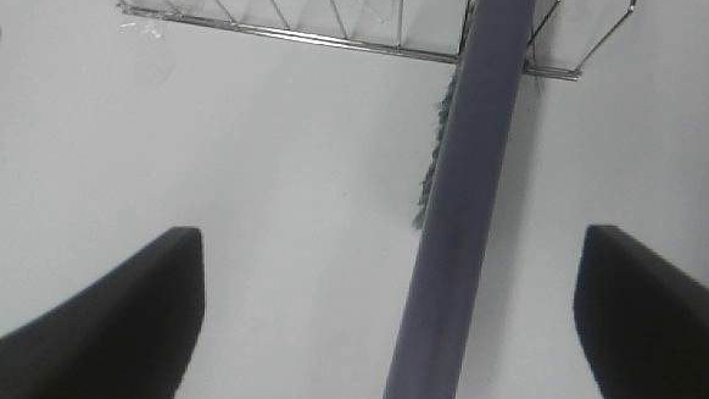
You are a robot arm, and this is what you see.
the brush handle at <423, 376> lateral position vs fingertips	0.6 inches to the right
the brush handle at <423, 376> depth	9.7 inches
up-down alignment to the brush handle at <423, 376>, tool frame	4.5 inches down
